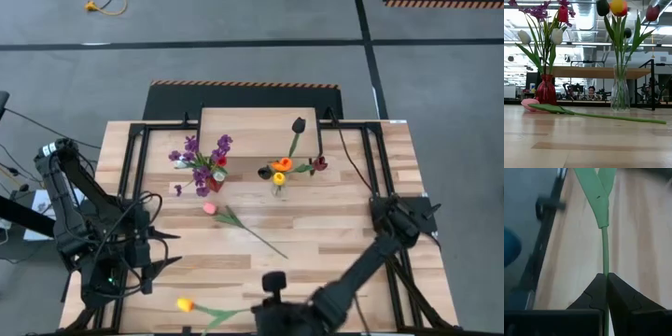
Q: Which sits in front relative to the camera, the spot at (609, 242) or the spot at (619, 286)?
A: The spot at (619, 286).
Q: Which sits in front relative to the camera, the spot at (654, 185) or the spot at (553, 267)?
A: The spot at (553, 267).
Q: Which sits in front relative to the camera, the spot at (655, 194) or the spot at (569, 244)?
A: The spot at (569, 244).
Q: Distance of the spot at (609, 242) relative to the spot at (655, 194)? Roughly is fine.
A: 234 millimetres.
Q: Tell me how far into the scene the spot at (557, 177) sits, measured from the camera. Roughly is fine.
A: 360 millimetres.
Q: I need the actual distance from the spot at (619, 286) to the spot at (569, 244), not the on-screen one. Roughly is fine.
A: 222 millimetres.
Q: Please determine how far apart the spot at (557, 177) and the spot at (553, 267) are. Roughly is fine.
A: 223 millimetres.
